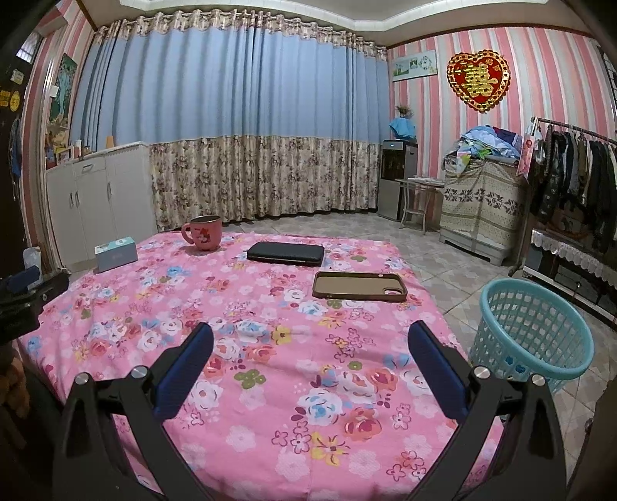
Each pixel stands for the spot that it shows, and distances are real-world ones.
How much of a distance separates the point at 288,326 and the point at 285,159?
2502 mm

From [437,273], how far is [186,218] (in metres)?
2.32

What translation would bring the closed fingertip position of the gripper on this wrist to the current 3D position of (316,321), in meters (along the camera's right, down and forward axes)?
(0.008, 0.044, 0.144)

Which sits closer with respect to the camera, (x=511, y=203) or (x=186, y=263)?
(x=186, y=263)

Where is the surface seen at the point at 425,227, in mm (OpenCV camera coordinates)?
(1330, -293, 2474)

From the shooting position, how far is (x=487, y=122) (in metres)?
1.66

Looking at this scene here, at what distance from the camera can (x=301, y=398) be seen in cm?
18.1

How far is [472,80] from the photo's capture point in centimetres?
158.8

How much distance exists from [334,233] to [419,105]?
205.1 centimetres

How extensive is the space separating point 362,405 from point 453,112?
116.56 inches

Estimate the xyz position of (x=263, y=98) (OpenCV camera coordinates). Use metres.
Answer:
(-0.492, -1.651, 2.112)

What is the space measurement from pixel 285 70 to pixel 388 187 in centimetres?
190.3

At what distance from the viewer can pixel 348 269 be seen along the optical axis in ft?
1.41

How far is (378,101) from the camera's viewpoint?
265.1 centimetres

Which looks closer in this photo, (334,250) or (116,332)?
(116,332)

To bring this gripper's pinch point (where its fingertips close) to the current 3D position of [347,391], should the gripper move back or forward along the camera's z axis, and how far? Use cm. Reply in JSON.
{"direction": "forward", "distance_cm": 6.0}

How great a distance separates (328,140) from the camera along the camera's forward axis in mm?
2604

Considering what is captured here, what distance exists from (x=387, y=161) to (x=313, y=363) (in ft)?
9.95

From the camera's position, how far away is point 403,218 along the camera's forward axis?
8.448ft

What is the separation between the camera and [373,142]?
2.82 m

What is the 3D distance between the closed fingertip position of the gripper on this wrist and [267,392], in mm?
112

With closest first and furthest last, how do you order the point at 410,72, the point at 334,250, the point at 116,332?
1. the point at 116,332
2. the point at 334,250
3. the point at 410,72

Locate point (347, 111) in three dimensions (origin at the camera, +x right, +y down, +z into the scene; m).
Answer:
(0.470, -1.761, 2.544)

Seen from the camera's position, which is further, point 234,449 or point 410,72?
point 410,72

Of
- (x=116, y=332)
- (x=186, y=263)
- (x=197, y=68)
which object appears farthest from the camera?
(x=197, y=68)

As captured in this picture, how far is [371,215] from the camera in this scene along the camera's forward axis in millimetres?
2996

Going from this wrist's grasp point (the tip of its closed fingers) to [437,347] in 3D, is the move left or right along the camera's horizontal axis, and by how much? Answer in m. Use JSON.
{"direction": "right", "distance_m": 0.049}
